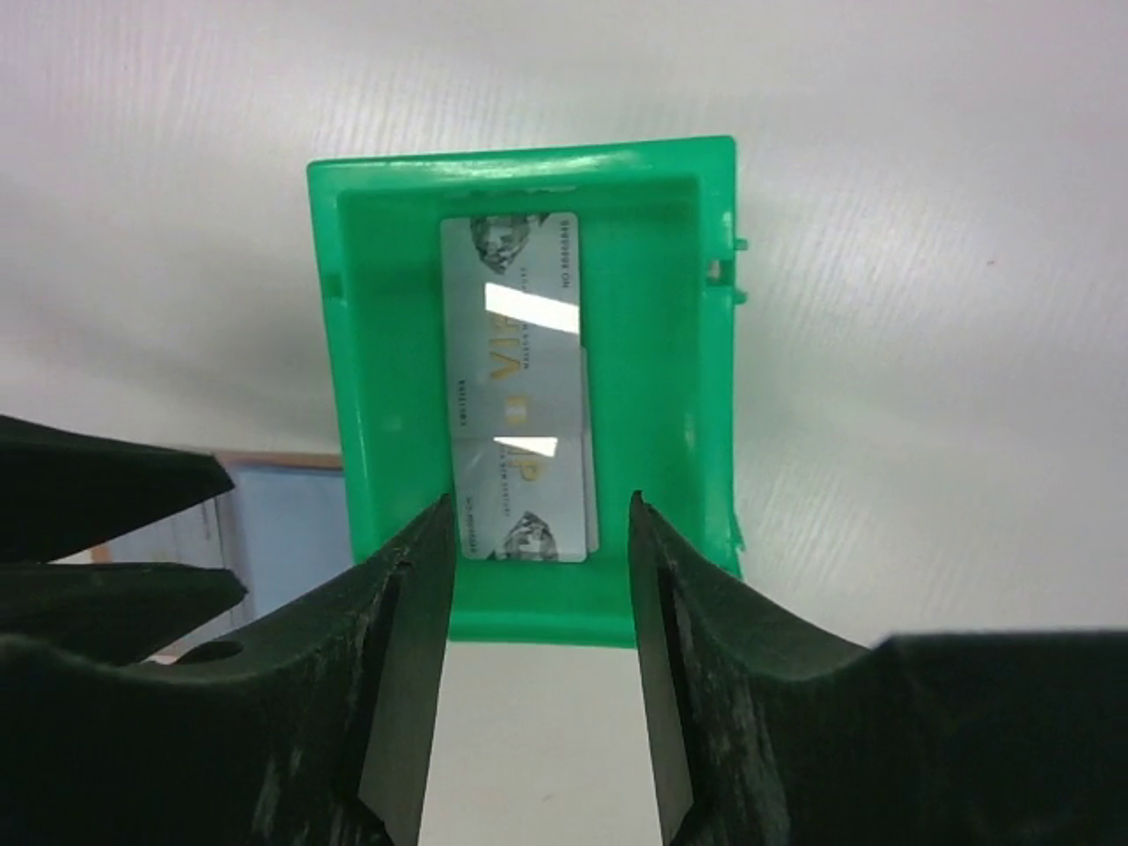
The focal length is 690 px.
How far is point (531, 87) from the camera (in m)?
0.25
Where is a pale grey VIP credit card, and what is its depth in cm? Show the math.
Location: (512, 265)
Endpoints: (506, 215), (528, 558)
Size in pixels = sqrt((528 - 506)^2 + (558 - 215)^2) = 344 px
True size ≈ 14.1 cm
Distance from the camera = focal length * true size / size in pixels = 690 * 14.1 / 344 = 28.3 cm
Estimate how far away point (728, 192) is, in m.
0.18
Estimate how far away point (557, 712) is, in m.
0.32
